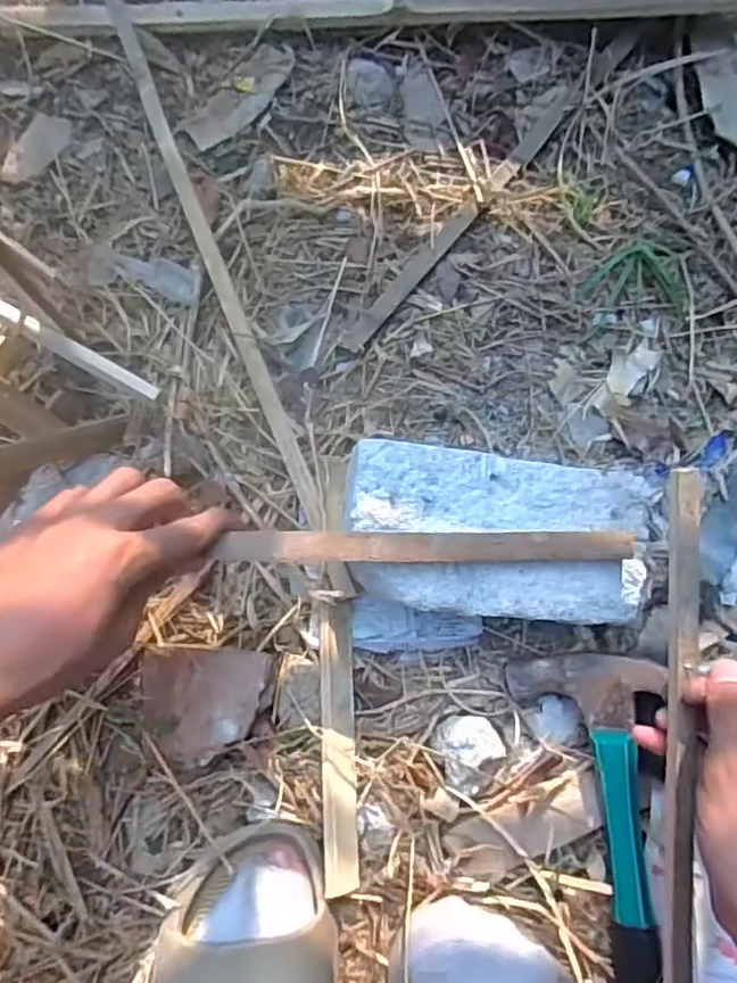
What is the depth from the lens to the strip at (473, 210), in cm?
51.9
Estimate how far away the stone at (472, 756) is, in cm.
44.1
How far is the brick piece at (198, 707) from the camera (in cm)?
43.2
